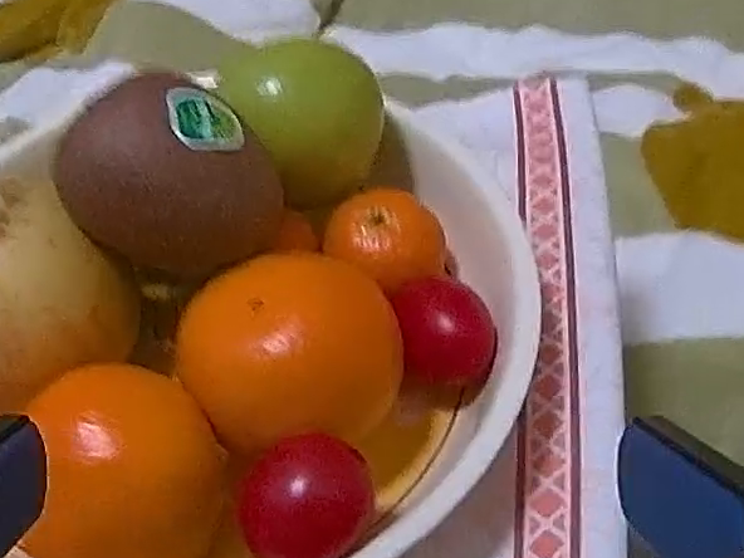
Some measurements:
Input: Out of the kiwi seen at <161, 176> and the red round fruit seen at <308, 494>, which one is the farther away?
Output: the kiwi
